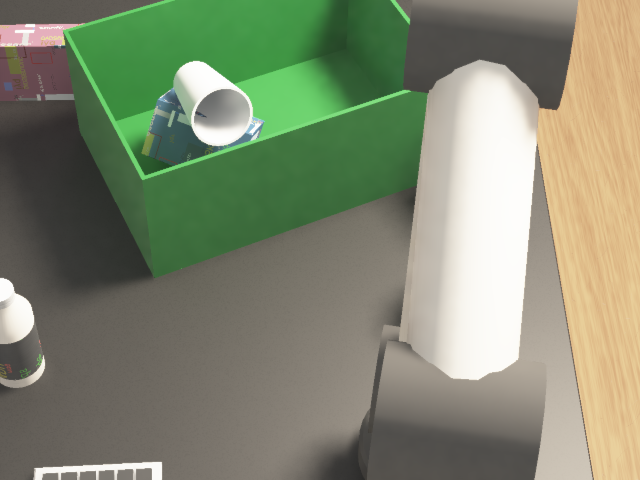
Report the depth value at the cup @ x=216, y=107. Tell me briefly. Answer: 1.58 m from the camera.
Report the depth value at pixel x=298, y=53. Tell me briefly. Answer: 1.77 m from the camera.
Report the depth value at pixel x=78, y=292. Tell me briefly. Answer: 1.54 m from the camera.
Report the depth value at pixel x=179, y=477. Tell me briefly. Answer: 1.39 m from the camera.
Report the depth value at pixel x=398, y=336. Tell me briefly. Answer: 1.29 m from the camera.
